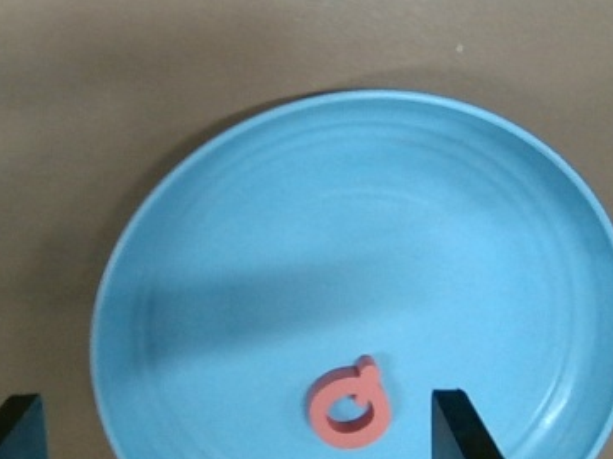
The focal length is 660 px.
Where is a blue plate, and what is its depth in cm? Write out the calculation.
Pixel: (415, 210)
Edges: (117, 454), (597, 202)
Size in pixels = sqrt((597 - 117)^2 + (454 - 202)^2) = 542 px
Actual size ≈ 19.4 cm
Depth = focal length * actual size / size in pixels = 660 * 19.4 / 542 = 23.6 cm
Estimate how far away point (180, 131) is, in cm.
23.9
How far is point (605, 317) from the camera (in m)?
0.242
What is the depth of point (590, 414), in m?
0.248
